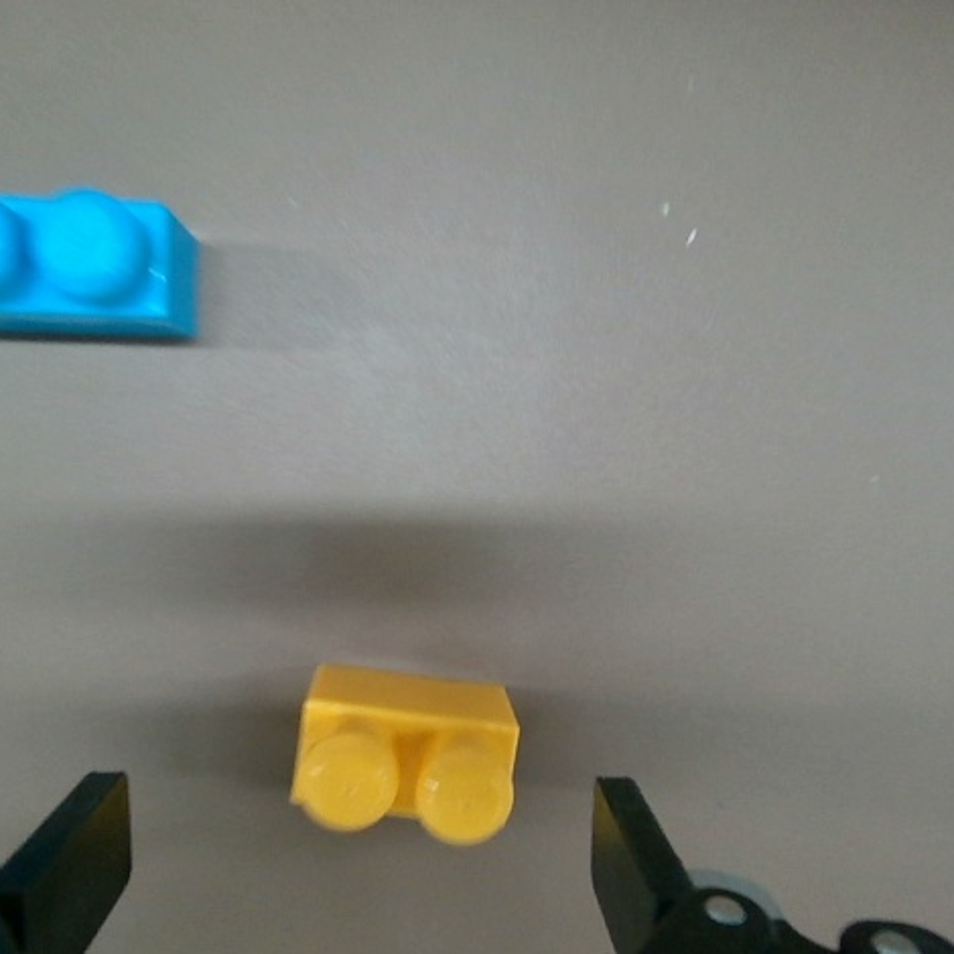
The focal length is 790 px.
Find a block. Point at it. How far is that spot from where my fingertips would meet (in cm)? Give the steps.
Where the fingertips would meet: at (364, 793), depth ≈ 16.4 cm
Block: at (404, 745), depth ≈ 23.2 cm
Forward = object depth - fingertip depth = 23.2 - 16.4 = 6.8 cm
Right of the fingertips ≈ 0.8 cm
Down from the fingertips ≈ 1.1 cm
Total distance = sqrt(forward^2 + right^2 + down^2) = sqrt(6.8^2 + 0.8^2 + 1.1^2) = 6.9 cm
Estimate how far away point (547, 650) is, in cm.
26.9
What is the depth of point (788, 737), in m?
0.275
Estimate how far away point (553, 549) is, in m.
0.266
